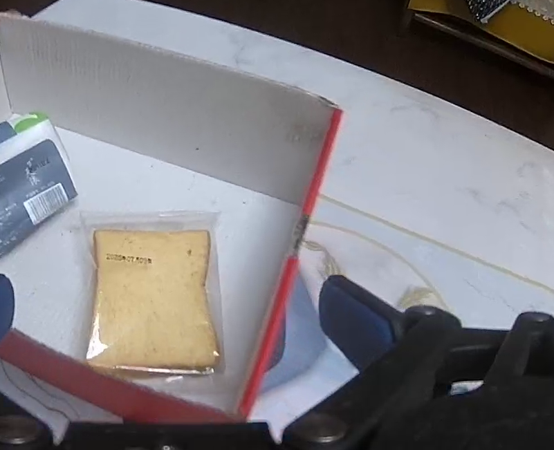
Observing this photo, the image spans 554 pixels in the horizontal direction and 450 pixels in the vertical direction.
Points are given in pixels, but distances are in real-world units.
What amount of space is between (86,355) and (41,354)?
8.8cm

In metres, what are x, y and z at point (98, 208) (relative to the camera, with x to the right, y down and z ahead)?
(-0.136, -0.011, 0.378)

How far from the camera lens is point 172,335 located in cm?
30.6

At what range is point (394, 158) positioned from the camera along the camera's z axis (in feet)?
1.536

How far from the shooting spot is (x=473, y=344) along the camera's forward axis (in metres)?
0.091

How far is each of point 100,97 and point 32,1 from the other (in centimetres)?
171.6

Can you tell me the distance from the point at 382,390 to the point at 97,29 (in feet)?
1.775

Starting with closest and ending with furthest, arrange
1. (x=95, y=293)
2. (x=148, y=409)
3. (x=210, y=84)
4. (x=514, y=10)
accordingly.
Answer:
(x=148, y=409), (x=95, y=293), (x=210, y=84), (x=514, y=10)

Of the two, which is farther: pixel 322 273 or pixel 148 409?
pixel 322 273

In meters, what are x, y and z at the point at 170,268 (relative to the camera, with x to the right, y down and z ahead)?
(-0.069, 0.029, 0.333)

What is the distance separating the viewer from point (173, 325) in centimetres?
31.0

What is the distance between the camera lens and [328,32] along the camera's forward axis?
1.828 meters

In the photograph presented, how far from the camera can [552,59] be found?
1708 mm

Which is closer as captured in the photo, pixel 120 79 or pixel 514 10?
pixel 120 79

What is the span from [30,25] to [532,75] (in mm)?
2065

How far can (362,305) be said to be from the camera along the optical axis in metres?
0.118

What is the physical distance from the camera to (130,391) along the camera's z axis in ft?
0.721

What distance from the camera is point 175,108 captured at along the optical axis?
14.55 inches

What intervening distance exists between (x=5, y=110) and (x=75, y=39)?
0.120 meters

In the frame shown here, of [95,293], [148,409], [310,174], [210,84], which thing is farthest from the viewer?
[310,174]

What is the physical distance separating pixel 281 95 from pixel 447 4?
1.675 metres

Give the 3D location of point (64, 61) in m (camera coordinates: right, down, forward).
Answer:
(-0.161, -0.125, 0.357)

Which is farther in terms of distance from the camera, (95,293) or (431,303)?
(431,303)
